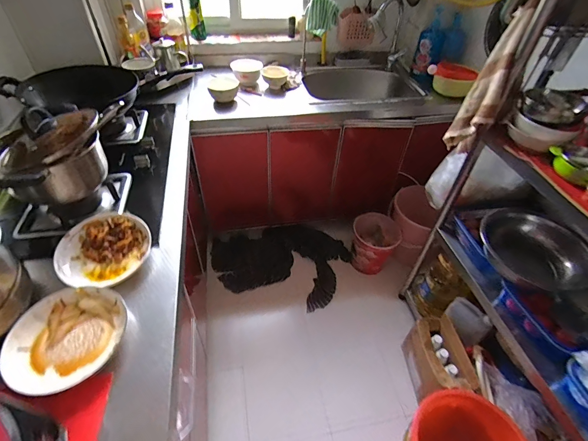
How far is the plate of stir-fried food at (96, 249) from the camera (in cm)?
75.3
